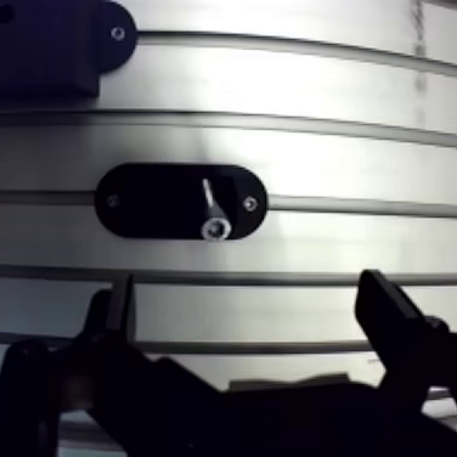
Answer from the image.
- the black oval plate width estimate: 1.8 inches.
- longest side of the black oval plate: 4.1 inches.
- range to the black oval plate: 10.8 inches.
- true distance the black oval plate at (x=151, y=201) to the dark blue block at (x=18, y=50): 4.6 inches.
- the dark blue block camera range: 7.9 inches.
